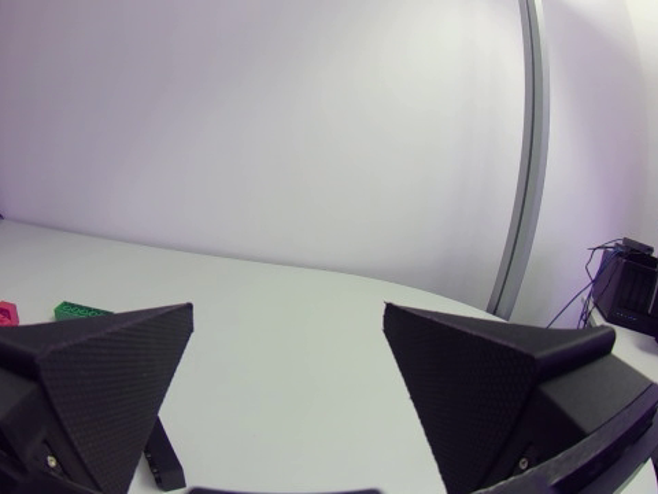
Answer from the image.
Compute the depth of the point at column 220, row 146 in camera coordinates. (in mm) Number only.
712
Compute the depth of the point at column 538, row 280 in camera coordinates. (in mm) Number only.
948
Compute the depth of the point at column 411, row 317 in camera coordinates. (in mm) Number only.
95
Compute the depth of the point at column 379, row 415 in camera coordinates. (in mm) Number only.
318
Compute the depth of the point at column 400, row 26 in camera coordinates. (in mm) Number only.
685
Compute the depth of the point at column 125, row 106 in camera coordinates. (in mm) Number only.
639
